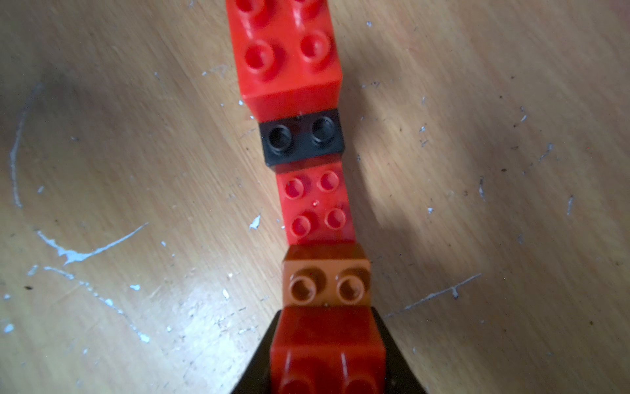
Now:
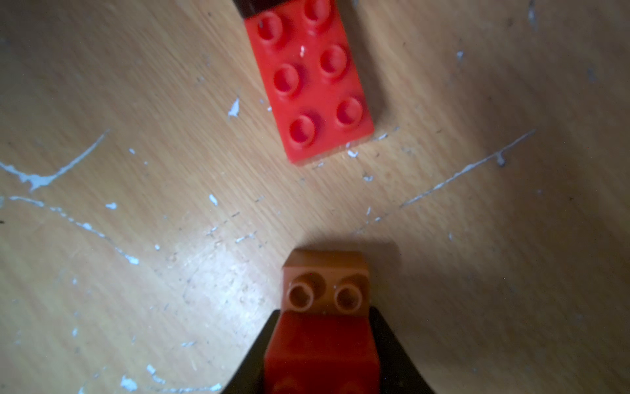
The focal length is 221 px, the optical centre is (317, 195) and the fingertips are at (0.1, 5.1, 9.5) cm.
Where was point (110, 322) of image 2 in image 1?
[110, 393]
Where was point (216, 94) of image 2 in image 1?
[242, 209]
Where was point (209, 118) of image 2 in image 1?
[233, 227]
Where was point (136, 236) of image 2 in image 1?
[152, 317]
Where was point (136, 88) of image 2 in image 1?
[177, 193]
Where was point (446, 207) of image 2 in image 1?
[412, 325]
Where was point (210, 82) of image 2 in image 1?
[239, 199]
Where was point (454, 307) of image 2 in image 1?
out of view
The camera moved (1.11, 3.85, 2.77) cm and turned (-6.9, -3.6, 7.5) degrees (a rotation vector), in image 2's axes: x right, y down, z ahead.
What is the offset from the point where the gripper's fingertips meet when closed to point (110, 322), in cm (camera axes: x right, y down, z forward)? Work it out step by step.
Match in image 1: (110, 393)
Lens distortion: small
Without the rotation = (110, 393) rotated by (6.9, 3.6, -7.5) degrees = (174, 362)
Parallax in x = 174 - 110 = 64 px
Pixels from centre = 174 - 317 = -143 px
Depth = (focal length * move right - pixels from centre * move ahead) / parallax = (221 * 1.11 - (-143) * 2.77) / 64 = (245.31 - (-396.11)) / 64 = 641.42 / 64 = 10.0 cm
Right of the camera ≈ -9.4 cm
Down from the camera ≈ 5.4 cm
From the fingertips = (right, down, depth) - fingertips = (-9.4, 5.4, 10.0) - (0.1, 5.1, 9.5) = (-9.5, 0.3, 0.5) cm
Would closing now pinch that exact spot? no
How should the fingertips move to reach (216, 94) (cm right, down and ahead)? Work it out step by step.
Match in image 1: (242, 209)
Lens distortion: small, but non-square pixels can throw off triangulation
Depth ≈ 9.7 cm
Right of the camera ≈ -4.4 cm
Down from the camera ≈ -4.1 cm
From the fingertips = (right, down, depth) - fingertips = (-4.4, -4.1, 9.7) - (0.1, 5.1, 9.5) = (-4.5, -9.2, 0.2) cm
Would closing now pinch that exact spot? no
